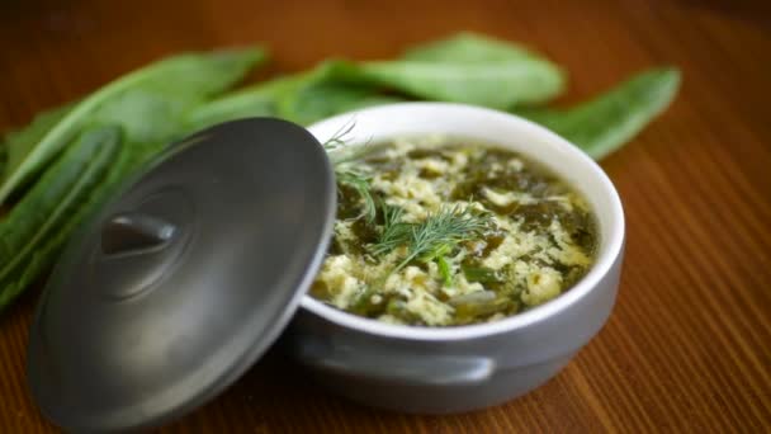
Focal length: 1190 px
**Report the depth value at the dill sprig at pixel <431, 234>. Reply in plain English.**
About 20.0 inches from the camera.

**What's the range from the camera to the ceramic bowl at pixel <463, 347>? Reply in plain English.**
It's roughly 18.3 inches from the lens.

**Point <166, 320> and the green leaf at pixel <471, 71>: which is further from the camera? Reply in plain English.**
The green leaf at pixel <471, 71> is deeper.

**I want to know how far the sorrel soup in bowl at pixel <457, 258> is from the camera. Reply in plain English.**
That's 20.0 inches.

